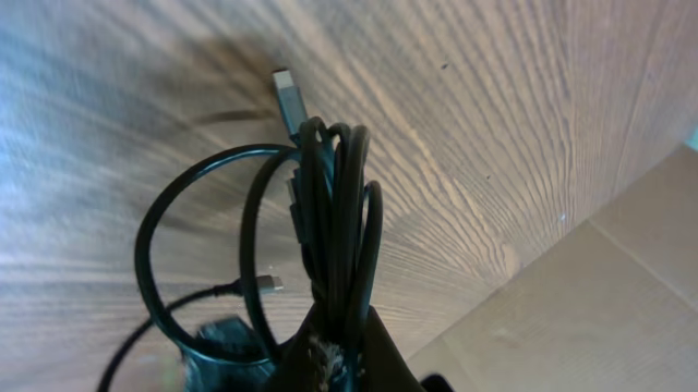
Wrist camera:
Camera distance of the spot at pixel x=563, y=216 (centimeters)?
around 57.5 centimeters

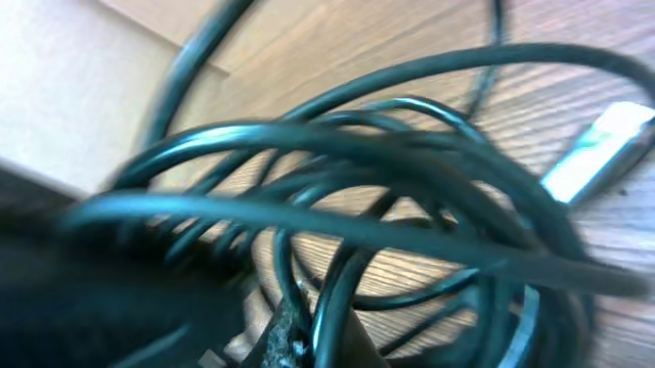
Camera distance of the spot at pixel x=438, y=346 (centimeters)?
around 22.8 centimeters

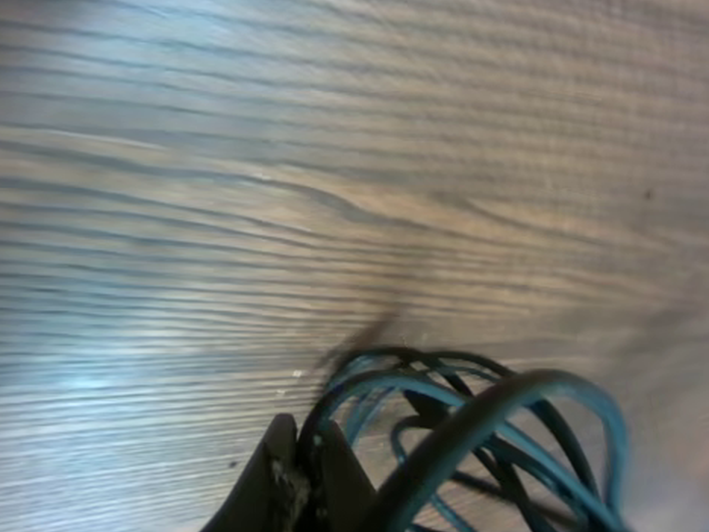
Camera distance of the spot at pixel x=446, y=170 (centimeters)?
around 19.5 centimeters

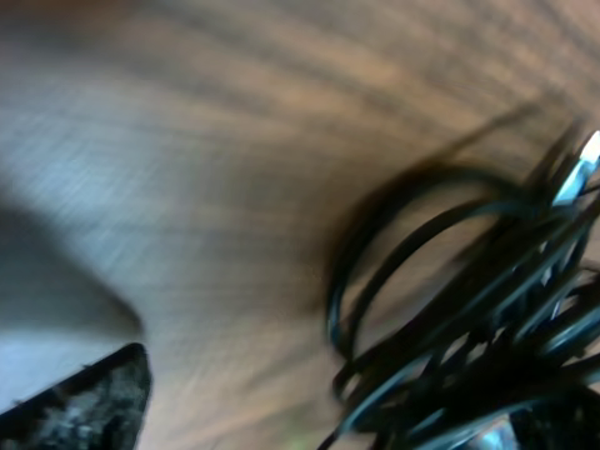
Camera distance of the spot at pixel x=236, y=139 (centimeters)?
around 7.9 centimeters

